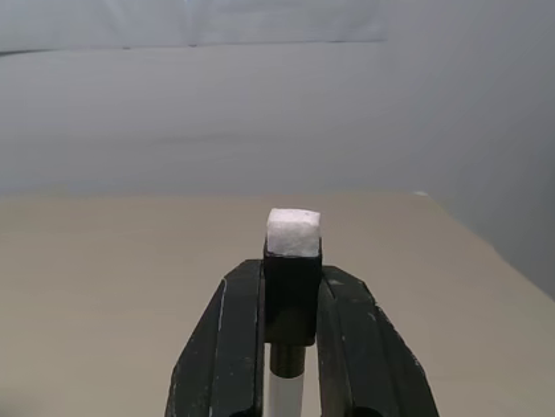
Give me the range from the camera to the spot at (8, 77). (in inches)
The camera is 51.2 inches from the spot at (8, 77).
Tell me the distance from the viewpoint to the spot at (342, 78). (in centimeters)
Around 138.0 centimeters.
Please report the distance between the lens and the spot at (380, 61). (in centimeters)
The camera is 137.6 centimeters from the spot at (380, 61).
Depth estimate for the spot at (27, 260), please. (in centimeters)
Maybe 71.8 centimeters.
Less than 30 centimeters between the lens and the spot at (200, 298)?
No.
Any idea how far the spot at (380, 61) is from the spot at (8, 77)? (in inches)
Roughly 37.5 inches in a straight line.
